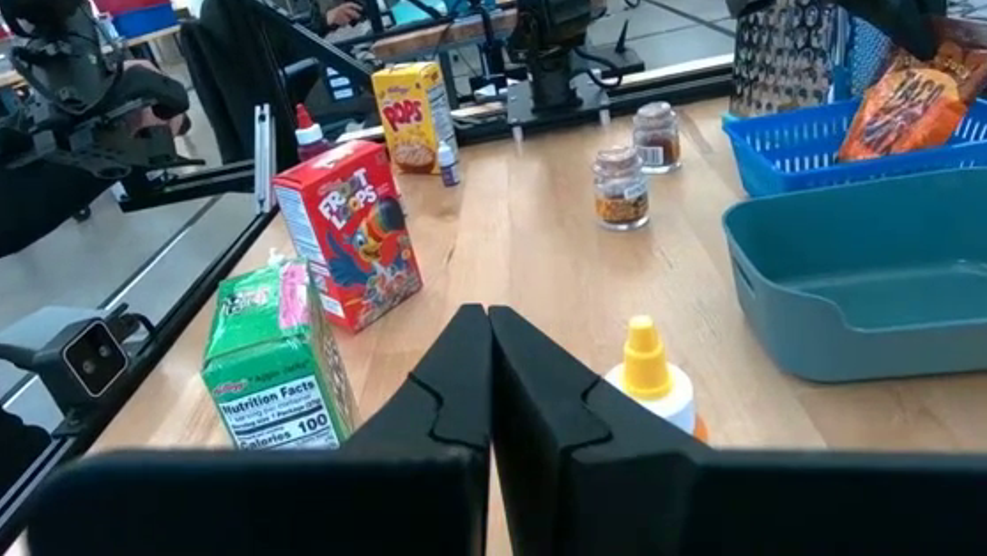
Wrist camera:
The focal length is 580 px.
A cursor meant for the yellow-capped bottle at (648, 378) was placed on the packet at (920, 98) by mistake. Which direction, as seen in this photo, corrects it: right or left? Left
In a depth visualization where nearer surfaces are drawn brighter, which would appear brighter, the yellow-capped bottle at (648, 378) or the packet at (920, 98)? The yellow-capped bottle
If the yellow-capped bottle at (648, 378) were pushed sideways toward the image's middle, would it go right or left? Left
